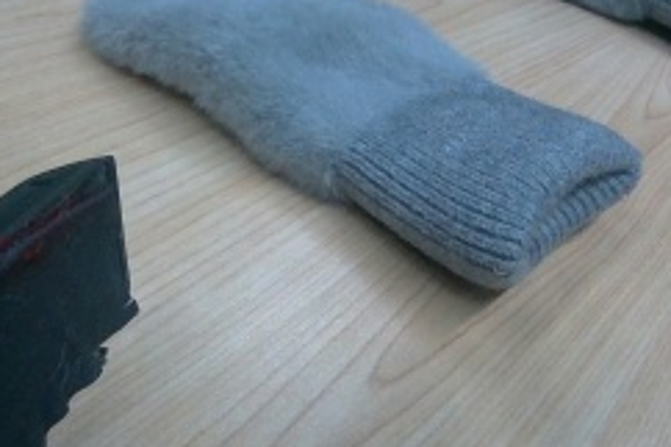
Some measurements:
The width of the grey knit cuff seen at 483,170 is 2.5 inches.
Weighing the grey fluffy mitten seen at 353,101 against the grey knit cuff seen at 483,170 for camera distance, the nearer is the grey knit cuff.
